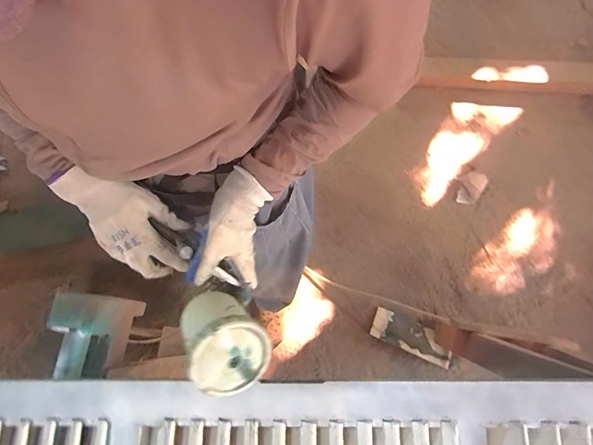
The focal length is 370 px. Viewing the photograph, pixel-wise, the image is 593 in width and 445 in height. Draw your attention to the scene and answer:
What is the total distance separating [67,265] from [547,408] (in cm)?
149.7

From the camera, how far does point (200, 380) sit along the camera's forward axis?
376 mm

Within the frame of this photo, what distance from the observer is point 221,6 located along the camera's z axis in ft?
0.592

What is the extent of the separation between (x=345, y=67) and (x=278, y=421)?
20.01 inches

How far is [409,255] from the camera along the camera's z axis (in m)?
1.316

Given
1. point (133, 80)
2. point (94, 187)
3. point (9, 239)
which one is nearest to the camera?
point (133, 80)

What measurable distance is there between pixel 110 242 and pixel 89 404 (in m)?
0.307

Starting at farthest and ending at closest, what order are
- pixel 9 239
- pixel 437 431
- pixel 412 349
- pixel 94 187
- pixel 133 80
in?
pixel 9 239
pixel 412 349
pixel 437 431
pixel 94 187
pixel 133 80

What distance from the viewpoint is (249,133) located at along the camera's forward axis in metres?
0.392

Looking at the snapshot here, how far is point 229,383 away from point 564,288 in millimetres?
1364

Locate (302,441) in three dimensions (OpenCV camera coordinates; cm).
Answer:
(0.9, 32.4, 54.1)

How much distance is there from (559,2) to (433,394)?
1.841 metres

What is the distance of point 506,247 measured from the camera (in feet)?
4.325

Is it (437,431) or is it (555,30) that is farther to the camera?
(555,30)

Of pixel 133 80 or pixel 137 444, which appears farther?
pixel 137 444

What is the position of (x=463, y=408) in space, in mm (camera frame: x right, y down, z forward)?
(249, 278, 545)

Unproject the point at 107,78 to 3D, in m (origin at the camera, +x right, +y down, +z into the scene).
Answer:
(-0.110, -0.083, 0.214)

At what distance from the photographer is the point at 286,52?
211 mm

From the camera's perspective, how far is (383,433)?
1.779 ft

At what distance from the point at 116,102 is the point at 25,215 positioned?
1539 mm

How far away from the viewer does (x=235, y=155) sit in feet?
1.291

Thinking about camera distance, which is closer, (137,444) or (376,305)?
(137,444)

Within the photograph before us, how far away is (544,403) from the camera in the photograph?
0.543 meters
